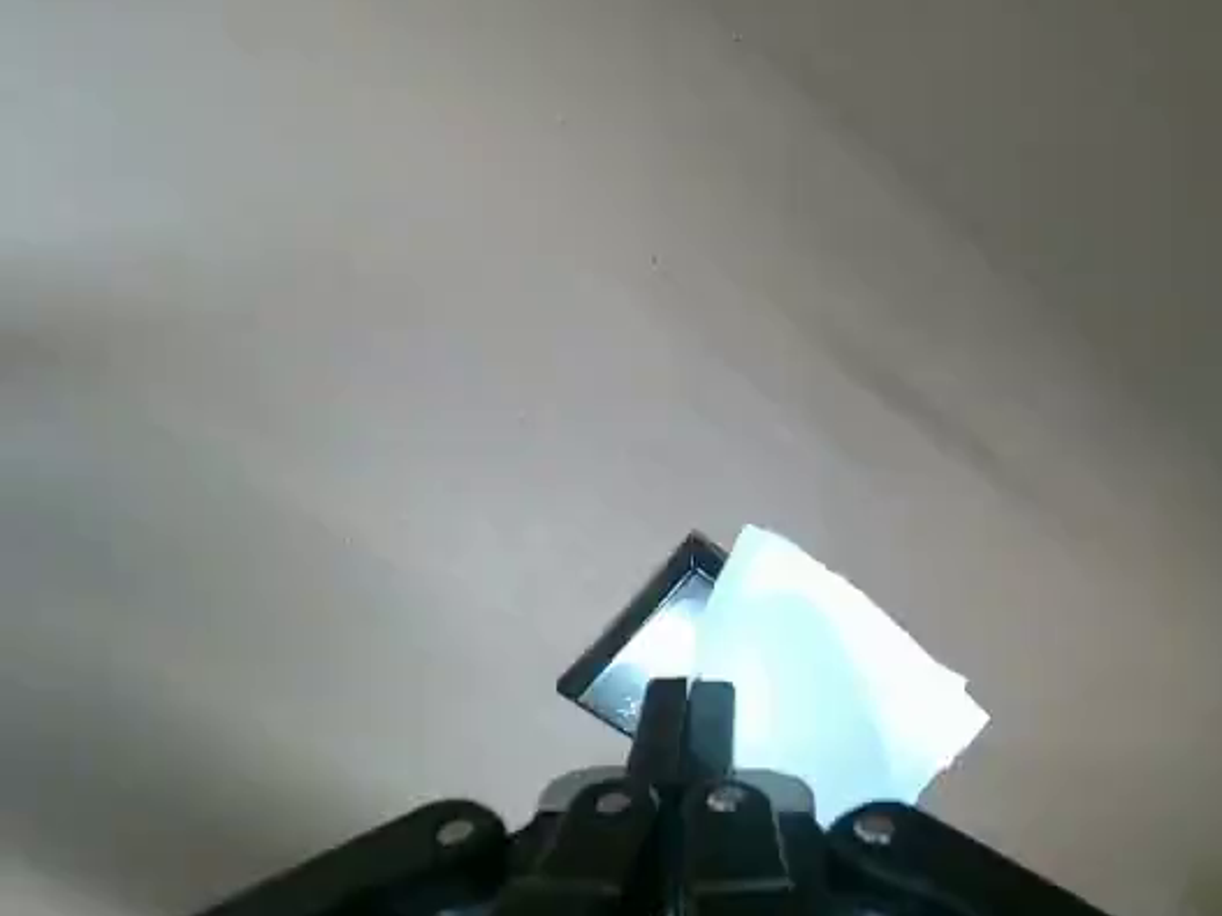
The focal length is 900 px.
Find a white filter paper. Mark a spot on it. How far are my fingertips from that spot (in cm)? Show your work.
Where the fingertips would meet: pixel (695, 722), depth ~ 15.6 cm
White filter paper: pixel (847, 706), depth ~ 17.0 cm
Ahead = object depth - fingertip depth = 17.0 - 15.6 = 1.4 cm
Right of the fingertips ~ 2.8 cm
Down from the fingertips ~ 0.2 cm
Total distance = sqrt(ahead**2 + right**2 + down**2) = sqrt(1.4**2 + 2.8**2 + 0.2**2) = 3.1 cm
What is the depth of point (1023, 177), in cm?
46.9
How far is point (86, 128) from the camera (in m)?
0.43
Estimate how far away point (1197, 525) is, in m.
0.55
